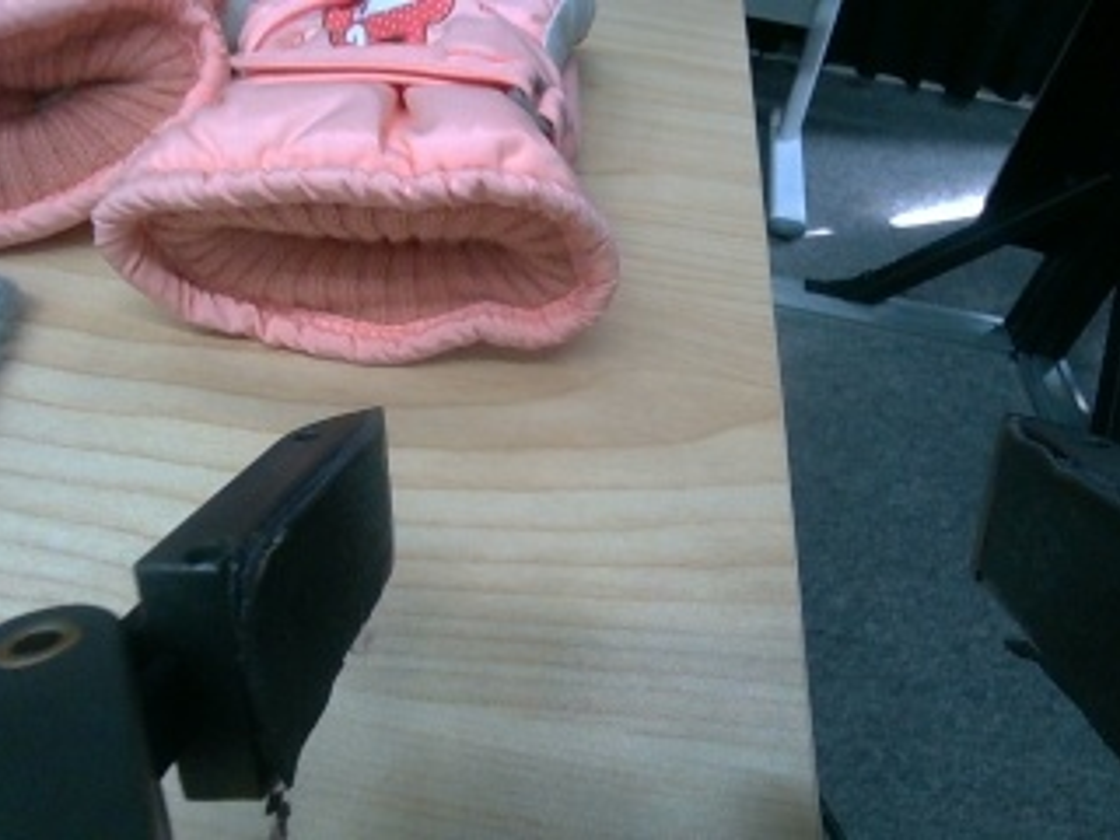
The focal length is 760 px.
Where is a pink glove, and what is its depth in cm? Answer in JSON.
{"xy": [355, 218], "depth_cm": 14.3}
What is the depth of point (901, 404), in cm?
112.6
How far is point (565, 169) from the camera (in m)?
0.15
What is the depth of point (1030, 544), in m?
0.09
